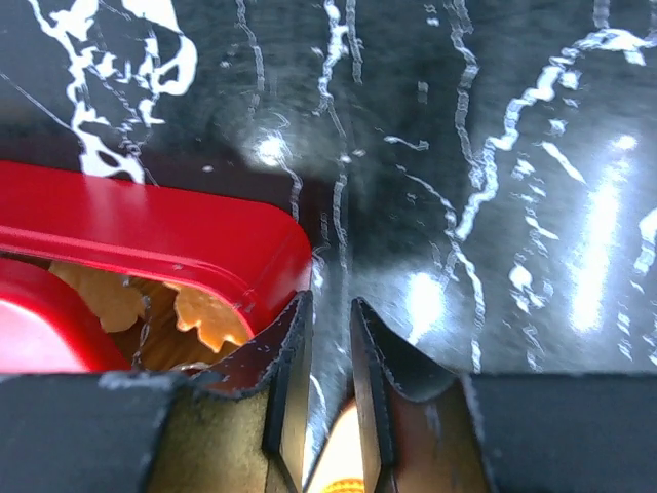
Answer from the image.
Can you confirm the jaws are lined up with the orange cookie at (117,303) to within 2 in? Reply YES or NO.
NO
